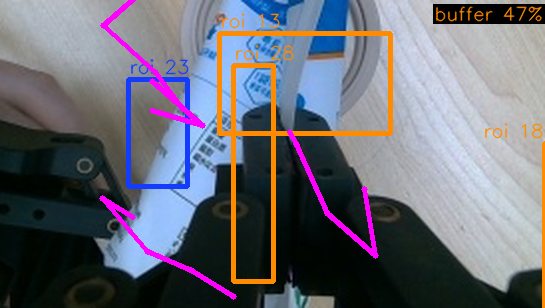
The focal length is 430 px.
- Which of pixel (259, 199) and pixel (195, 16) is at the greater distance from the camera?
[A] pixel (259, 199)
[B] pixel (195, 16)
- B
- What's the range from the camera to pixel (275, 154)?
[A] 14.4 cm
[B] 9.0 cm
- B
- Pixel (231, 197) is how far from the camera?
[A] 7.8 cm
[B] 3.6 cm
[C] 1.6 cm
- A
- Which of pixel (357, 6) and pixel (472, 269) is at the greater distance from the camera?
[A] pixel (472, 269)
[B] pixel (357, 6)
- A
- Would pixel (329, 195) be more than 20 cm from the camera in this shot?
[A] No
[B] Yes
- A
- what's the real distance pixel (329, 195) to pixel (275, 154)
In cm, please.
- 1.5 cm
